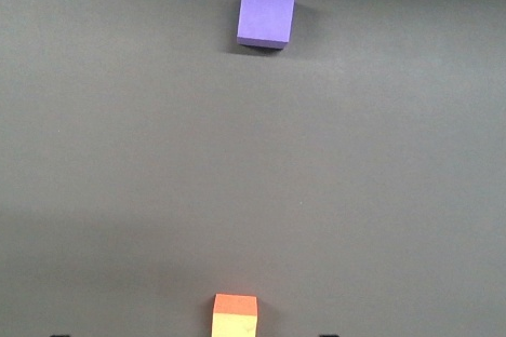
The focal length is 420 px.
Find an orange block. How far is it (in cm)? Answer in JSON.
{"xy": [235, 325], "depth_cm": 56.6}
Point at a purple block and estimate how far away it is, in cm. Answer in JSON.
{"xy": [265, 15], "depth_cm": 48.2}
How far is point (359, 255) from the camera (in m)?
0.59
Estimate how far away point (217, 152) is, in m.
0.58
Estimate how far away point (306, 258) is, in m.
0.60
